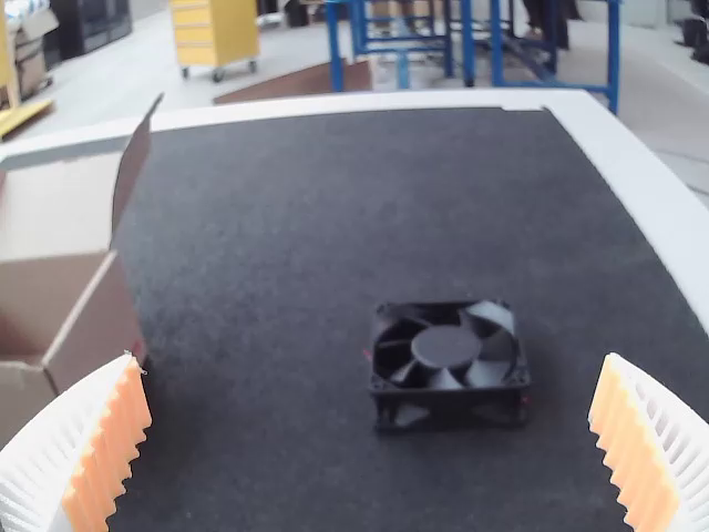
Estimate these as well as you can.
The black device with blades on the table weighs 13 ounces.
please estimate depth for the surface at <598, 68>
Answer in inches. Leave out the unit. 158.3
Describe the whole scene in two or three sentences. A small black cooling fan lies on a dark tabletop with a pale border, between two white and orange gripper fingers. An open cardboard box sits at the left. Behind the table is a workshop-like room with a yellow drawer cabinet on wheels and blue metal frames.
Which is further off, the surface at <491, 134> or the box at <61, 293>? surface at <491, 134>
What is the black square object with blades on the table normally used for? Moving air to cool things
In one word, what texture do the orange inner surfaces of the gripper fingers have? Ridged
how far away is the box at <61, 293> from the surface at <54, 257>
Answer in inches. Leave out the unit. 1.2
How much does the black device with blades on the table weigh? 13 ounces
